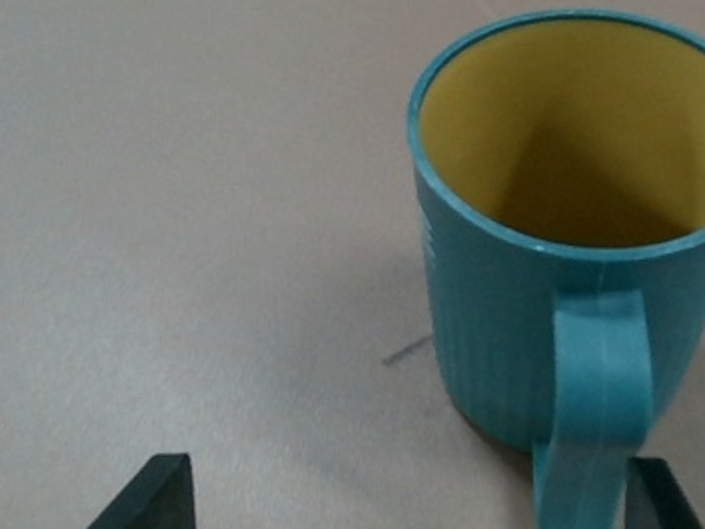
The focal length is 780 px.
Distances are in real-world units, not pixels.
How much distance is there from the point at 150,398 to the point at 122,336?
0.027 m

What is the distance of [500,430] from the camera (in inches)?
8.43

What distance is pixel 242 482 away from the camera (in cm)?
22.8

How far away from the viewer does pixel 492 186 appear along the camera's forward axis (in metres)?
0.227

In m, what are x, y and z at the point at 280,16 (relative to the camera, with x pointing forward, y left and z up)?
(0.379, 0.035, 0.121)

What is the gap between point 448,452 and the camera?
0.225m

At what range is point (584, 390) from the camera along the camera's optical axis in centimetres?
14.3

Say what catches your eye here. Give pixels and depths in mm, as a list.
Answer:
- cup (588,222): 239 mm

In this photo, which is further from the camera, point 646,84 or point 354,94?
point 354,94

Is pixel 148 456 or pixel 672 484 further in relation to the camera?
pixel 148 456

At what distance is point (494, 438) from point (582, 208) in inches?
2.97

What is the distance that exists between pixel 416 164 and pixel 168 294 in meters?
0.137

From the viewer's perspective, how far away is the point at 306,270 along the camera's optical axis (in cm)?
27.4

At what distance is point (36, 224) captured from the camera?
0.997ft

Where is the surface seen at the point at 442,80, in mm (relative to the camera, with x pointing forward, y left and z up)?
(186, -22, 45)

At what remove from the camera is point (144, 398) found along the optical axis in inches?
9.83
